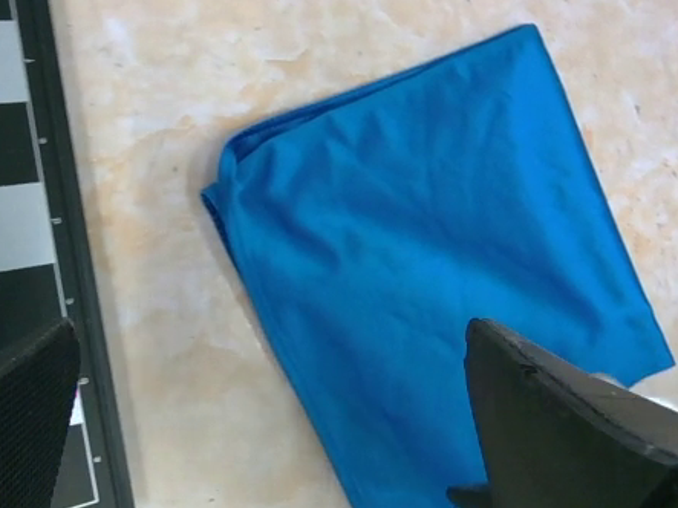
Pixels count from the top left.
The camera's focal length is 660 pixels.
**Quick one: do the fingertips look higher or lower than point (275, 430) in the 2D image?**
higher

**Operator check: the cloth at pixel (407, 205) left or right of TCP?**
right

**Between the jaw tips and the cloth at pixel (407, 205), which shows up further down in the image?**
the jaw tips

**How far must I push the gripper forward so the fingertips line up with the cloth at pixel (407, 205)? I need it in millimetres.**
185 mm

